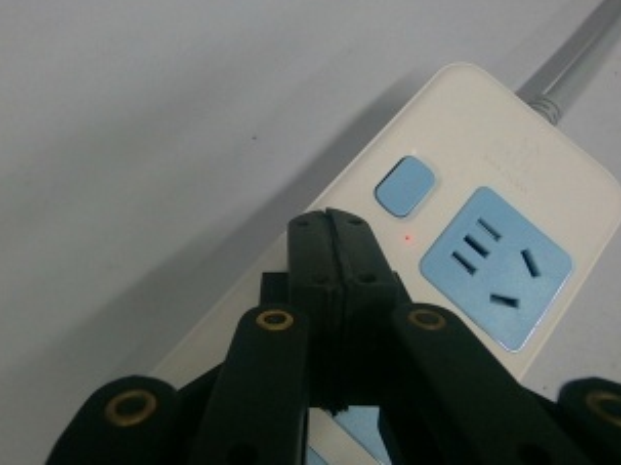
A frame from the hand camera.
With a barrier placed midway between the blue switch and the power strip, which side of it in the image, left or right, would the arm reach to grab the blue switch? left
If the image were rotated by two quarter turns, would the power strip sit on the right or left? left
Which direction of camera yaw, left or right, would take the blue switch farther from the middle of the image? left
